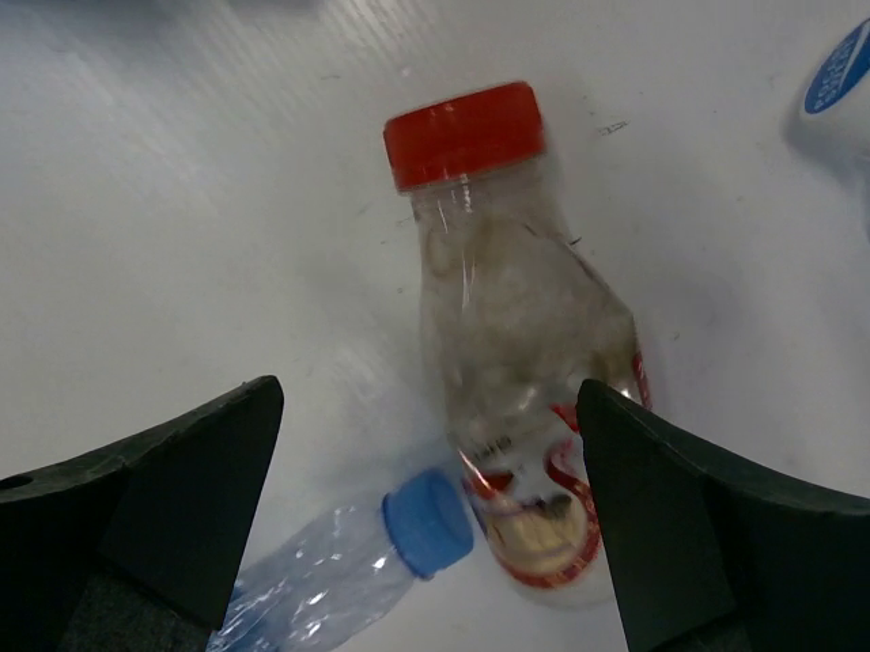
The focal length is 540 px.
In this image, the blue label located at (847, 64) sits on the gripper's right.
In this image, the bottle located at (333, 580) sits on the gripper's left.
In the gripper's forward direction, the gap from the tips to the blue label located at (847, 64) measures 0.048 meters.
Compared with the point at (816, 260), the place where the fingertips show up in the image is lower.
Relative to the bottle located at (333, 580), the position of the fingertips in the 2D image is higher.
